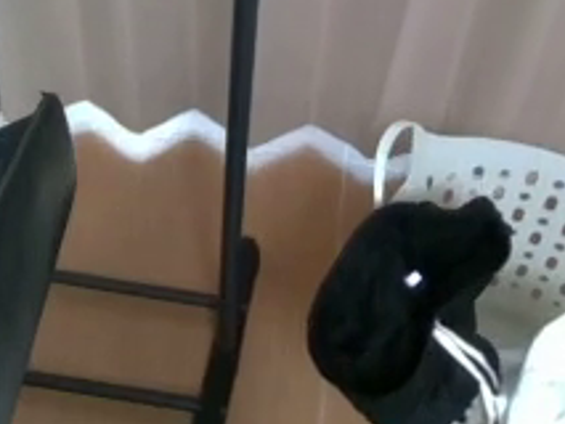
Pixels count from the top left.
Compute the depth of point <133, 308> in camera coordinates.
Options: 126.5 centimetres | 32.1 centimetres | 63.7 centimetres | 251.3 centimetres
126.5 centimetres
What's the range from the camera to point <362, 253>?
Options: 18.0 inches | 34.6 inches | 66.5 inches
34.6 inches
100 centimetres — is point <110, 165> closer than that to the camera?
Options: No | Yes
No
